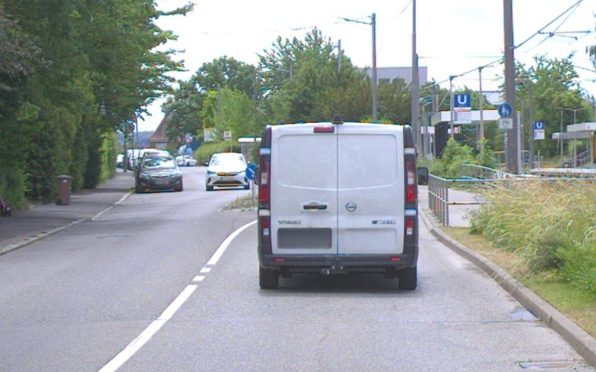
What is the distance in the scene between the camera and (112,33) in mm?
61715

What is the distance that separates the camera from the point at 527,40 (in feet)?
246

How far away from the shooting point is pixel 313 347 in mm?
17969

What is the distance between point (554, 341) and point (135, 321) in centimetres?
437

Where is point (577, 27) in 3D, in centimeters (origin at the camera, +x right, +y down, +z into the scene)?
(942, -533, 7525)

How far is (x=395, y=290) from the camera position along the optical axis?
997 inches

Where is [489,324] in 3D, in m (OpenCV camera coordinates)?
(1.73, 1.25, 20.26)

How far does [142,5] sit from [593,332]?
4358 centimetres

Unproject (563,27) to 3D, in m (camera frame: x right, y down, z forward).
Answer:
(8.94, -5.32, 75.24)

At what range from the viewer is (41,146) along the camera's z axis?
2460 inches

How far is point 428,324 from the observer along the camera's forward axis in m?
20.4

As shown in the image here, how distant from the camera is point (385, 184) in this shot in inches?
975

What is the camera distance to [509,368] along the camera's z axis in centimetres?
1646

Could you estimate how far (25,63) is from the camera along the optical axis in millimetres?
44817
